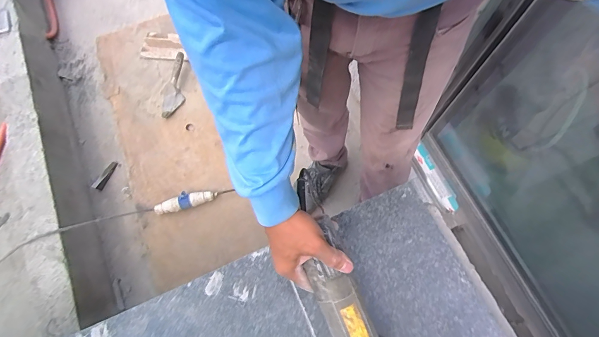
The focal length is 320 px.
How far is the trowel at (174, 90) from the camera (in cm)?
128.2
